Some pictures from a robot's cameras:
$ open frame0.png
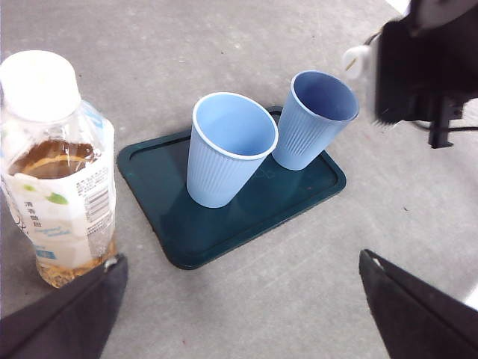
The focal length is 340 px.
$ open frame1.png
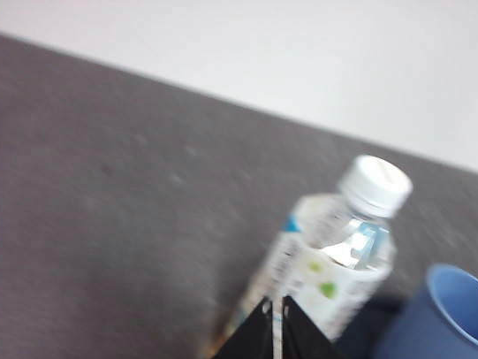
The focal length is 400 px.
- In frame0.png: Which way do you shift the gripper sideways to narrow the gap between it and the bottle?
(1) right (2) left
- 2
